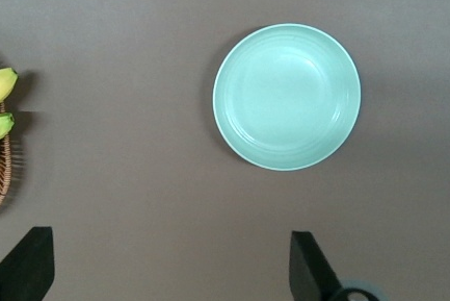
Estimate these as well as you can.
Q1. can u tell if the mint-green plate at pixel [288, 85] is left or right of gripper
A1. right

Q2. Tell me whether the mint-green plate is above or below the gripper axis in the wrist view, and how far.
A2. up 49 mm

Q3. Along the gripper's forward direction, how far do the fingertips have left to the mint-green plate?
A3. approximately 400 mm

